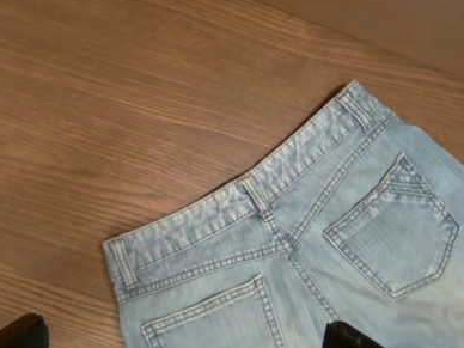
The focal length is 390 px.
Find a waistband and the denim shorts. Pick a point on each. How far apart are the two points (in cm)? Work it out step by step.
Waistband: pixel (145, 245), depth ~ 40.8 cm
Denim shorts: pixel (360, 234), depth ~ 43.1 cm
Gap across the image ~ 23.7 cm
Depth gap = 43.1 - 40.8 = 2.3 cm
Total distance = sqrt(gap across the image**2 + depth gap**2) = sqrt(23.7**2 + 2.3**2) = 23.8 cm
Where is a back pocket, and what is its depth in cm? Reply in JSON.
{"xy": [217, 346], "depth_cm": 40.2}
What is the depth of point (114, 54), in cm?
43.2
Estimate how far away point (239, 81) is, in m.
0.441
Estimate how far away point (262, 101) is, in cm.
44.1
